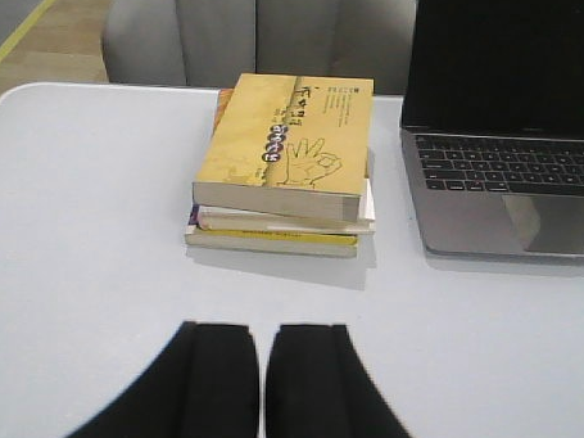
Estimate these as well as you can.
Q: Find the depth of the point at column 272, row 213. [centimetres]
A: 54.3 centimetres
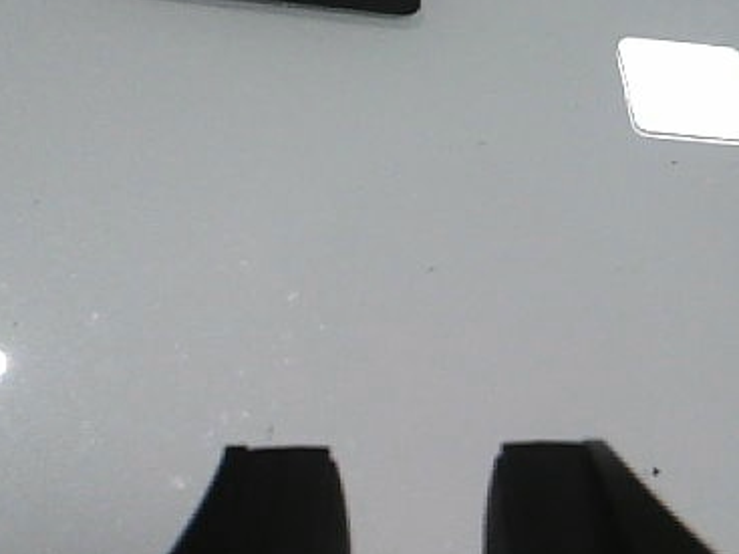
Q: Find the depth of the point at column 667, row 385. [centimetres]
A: 40.9 centimetres
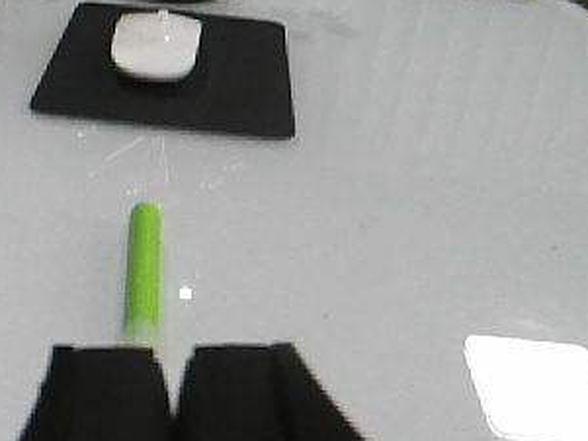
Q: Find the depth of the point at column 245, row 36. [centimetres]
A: 72.0 centimetres
